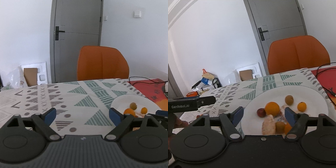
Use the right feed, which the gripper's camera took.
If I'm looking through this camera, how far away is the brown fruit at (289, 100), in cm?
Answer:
25.2 cm
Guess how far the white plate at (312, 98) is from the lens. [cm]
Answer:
22.2 cm
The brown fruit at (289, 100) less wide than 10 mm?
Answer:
no
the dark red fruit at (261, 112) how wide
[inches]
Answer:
0.9 in
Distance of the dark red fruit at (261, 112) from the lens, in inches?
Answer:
9.5 in
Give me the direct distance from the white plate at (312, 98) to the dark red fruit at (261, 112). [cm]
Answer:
13.7 cm
